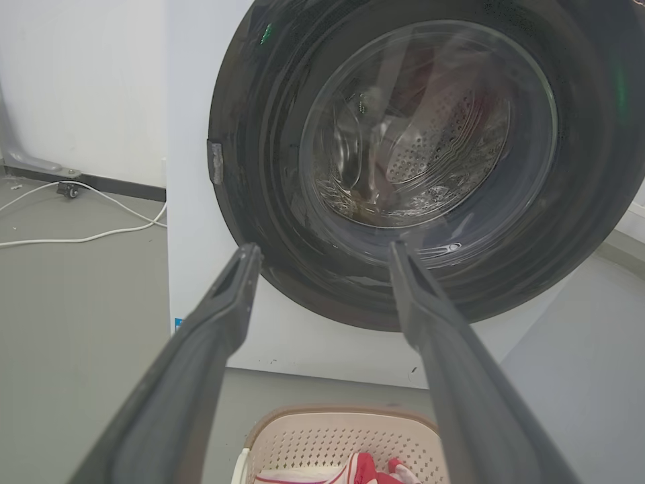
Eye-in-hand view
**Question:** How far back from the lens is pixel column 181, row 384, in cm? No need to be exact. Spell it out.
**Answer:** Seven centimetres

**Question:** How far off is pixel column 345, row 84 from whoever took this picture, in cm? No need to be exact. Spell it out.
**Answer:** Thirty-seven centimetres

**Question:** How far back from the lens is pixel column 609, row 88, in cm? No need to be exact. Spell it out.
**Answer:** Thirty-two centimetres

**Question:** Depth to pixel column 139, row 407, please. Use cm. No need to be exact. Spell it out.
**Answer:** Six centimetres

